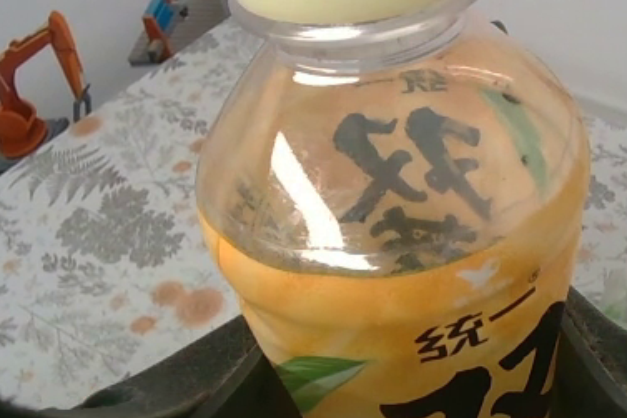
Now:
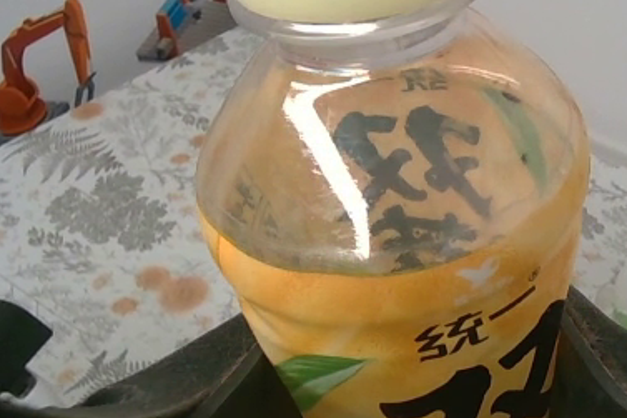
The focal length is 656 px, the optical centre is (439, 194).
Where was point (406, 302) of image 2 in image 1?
moved
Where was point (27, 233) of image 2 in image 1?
[41, 260]
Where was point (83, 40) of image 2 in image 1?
[73, 54]
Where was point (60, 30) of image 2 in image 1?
[48, 47]
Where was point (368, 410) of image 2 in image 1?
moved
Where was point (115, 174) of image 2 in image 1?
[120, 189]
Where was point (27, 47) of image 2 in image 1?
[17, 69]
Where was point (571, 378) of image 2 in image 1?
on the gripper
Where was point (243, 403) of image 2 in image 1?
on the gripper
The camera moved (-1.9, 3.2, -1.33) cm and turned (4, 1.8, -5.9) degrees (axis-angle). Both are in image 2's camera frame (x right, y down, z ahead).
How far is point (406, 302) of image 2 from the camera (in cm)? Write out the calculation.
Match in image 1: it moved, so can't triangulate
Estimated depth ≈ 7.6 cm
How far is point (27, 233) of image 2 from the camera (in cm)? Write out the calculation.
Match in image 1: (41, 260)
Lens distortion: small
Without the rotation = (41, 260) rotated by (-4, -1.8, 5.9) degrees = (2, 265)
Shift in y = 265 − 233 = 32 px
Pixels from centre = 265 − 194 = 71 px
Depth = (focal length × move down − pixels from centre × move ahead) / shift = (656 × 3.2 − 71 × (-1.33)) / 32 = (2099.2 − (-94.43)) / 32 = 2193.63 / 32 = 68.6 cm
